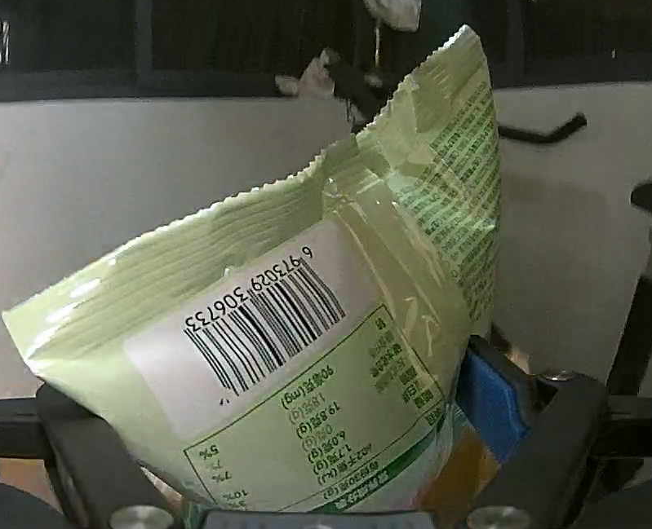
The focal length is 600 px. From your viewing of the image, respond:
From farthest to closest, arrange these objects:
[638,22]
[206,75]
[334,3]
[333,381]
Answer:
[334,3], [206,75], [638,22], [333,381]

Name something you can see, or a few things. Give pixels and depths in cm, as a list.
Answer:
- pale green snack bag (308,310): 10.4 cm

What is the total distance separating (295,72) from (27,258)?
974 millimetres

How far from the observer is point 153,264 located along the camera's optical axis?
3.85 inches

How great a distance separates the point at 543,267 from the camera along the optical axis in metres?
1.43

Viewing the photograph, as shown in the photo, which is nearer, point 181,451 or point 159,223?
point 181,451

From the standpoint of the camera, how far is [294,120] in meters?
1.64

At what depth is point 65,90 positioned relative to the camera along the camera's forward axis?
1.31 m

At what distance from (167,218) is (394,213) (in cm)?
135.4

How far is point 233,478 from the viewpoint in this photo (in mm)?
98

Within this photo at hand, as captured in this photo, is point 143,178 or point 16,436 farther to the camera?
point 143,178

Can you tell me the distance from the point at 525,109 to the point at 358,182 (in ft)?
4.65

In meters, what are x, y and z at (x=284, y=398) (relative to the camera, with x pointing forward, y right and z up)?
(0.100, -0.007, -0.023)

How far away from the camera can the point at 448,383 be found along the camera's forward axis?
0.12m

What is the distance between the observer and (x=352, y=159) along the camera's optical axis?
0.12 m

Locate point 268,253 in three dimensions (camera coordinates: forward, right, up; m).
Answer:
(0.103, -0.010, 0.002)

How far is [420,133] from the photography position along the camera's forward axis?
130 millimetres

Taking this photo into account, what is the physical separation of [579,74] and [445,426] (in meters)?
1.49
